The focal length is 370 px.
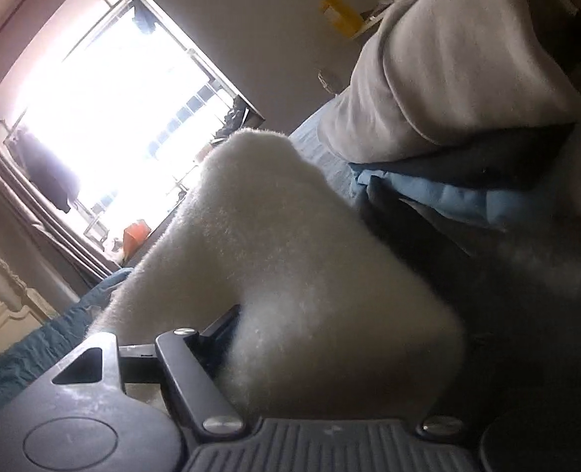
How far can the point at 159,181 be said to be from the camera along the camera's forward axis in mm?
2853

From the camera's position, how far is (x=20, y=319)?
167.1 centimetres

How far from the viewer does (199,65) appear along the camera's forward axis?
8.830 ft

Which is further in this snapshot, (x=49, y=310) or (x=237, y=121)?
(x=237, y=121)

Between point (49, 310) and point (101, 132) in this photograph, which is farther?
point (101, 132)

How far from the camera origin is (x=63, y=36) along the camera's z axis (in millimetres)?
2192

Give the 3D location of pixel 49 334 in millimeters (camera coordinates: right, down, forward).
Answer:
(-917, 365, 1163)

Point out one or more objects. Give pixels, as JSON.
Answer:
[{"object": "white fleece", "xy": [287, 259]}, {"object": "beige garment", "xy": [451, 44]}, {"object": "bright window", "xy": [112, 119]}]

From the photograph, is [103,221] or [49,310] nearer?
[49,310]

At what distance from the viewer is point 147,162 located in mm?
2802

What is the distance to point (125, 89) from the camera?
8.563 ft

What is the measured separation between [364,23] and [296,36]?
1.516 feet

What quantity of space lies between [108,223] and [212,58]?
1400 millimetres

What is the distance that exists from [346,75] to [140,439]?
2322 mm

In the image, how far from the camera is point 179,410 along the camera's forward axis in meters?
0.070

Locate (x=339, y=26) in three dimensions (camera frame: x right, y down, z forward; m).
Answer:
(0.256, -1.223, 1.926)

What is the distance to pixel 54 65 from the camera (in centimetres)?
236.6

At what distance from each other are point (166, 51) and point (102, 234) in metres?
1.482
